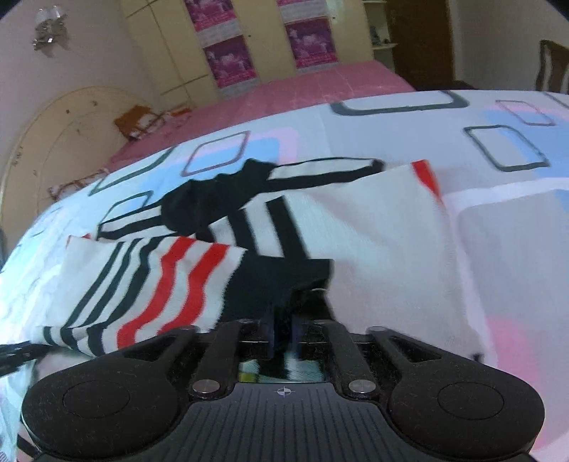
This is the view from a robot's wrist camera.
What depth would a depth sensor at the camera report for the spot at pixel [379, 236] in centimetres? Tell me briefly.
Around 19.2 centimeters.
Is the spot at pixel [138, 305] out past 10 centimeters from the camera?
Yes
Find the depth of the spot at pixel [317, 294]. Report lengths in centimetres. Tell me briefly.
Estimated at 17.2 centimeters.
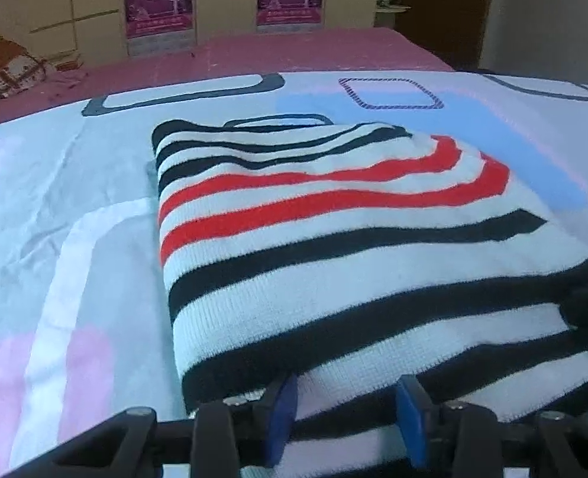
What depth would a depth sensor at the camera report for the spot at pixel [99, 91] in centimetres? Tell me briefly.
Around 142.6 centimeters.
Is the spot at pixel [477, 25] out past 200 centimeters from the camera?
Yes
Find the depth of the spot at pixel [466, 57]. Report lengths in centimetres. Tell me briefly.
Estimated at 315.8 centimeters.
